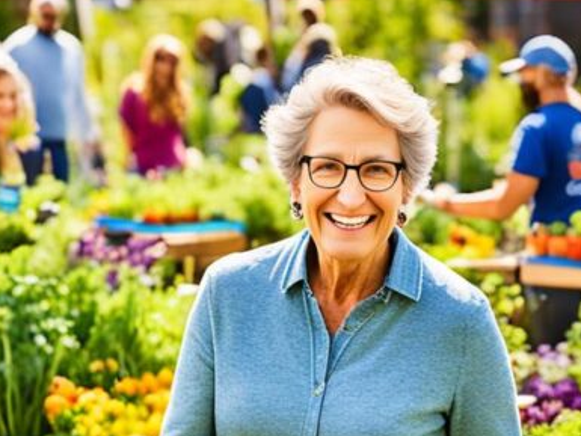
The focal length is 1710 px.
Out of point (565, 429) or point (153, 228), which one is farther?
point (153, 228)

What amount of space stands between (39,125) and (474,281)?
166 inches

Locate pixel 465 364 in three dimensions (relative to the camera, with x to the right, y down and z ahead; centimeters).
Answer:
(30, 25, 294)

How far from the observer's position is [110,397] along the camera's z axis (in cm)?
572

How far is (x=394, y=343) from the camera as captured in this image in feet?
9.71

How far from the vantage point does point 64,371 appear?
5.77 m

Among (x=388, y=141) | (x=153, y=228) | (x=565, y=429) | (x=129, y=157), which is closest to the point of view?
(x=388, y=141)

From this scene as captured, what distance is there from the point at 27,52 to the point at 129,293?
6.28 m

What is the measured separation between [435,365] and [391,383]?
3.2 inches

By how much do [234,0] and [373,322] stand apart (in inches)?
1040

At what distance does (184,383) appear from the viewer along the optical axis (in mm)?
3080

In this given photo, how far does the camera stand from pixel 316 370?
9.71 feet

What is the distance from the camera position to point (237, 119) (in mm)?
16500

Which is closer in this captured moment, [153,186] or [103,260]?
[103,260]

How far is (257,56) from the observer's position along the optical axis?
1754 cm

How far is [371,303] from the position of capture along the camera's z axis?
2989mm

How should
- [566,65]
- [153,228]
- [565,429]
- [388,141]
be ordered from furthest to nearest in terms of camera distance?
1. [153,228]
2. [566,65]
3. [565,429]
4. [388,141]

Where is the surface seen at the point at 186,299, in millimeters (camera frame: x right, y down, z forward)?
(-381, 298, 6266)

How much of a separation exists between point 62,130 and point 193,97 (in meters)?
5.89

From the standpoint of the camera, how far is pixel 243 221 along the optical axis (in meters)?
10.5

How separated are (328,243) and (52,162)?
919cm

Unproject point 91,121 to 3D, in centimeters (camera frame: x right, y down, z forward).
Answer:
(-145, -71, 1246)

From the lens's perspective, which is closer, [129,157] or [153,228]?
[153,228]
